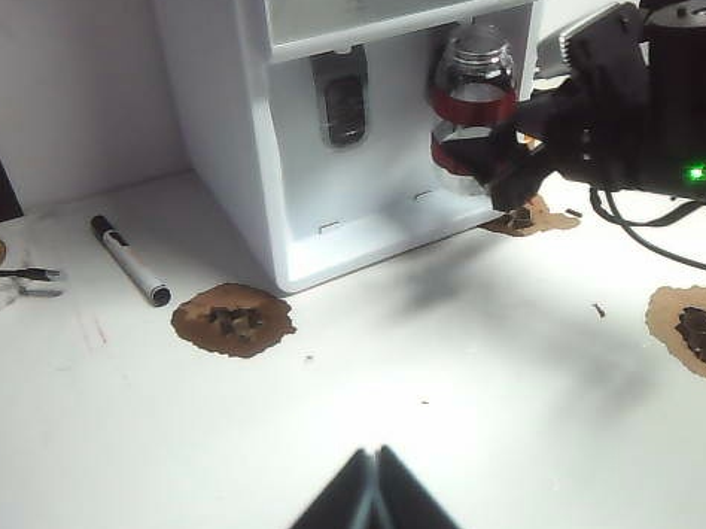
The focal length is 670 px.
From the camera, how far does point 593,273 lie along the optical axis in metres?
0.592

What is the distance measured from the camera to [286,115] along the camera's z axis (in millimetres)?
531

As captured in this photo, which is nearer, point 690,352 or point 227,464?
point 227,464

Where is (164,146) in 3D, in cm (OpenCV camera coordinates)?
(-20.5, -12.8, 75.3)

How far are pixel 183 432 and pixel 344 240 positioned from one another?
226 millimetres

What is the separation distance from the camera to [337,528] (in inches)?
2.89

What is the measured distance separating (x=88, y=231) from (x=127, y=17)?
20.9 centimetres

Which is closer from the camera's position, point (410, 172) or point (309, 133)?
point (309, 133)

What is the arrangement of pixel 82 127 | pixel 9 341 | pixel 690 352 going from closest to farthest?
pixel 690 352
pixel 9 341
pixel 82 127

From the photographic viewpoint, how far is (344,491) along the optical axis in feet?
0.273

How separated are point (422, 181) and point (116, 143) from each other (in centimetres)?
32.8

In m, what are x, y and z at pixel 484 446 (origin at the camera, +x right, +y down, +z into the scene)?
(0.091, 0.126, 0.459)

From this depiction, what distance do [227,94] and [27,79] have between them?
0.250 metres

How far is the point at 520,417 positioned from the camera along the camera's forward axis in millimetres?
476

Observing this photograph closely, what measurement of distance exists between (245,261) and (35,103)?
0.846ft

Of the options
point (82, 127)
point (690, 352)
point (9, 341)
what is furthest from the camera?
point (82, 127)

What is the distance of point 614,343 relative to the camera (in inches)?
20.71

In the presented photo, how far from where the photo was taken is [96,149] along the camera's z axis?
72.2 cm

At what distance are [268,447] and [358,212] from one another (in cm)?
25.1

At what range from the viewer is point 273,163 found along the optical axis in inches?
20.23

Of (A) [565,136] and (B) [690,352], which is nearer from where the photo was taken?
(A) [565,136]

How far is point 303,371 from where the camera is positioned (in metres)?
0.522

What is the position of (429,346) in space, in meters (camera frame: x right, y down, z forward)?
(0.061, 0.066, 0.535)
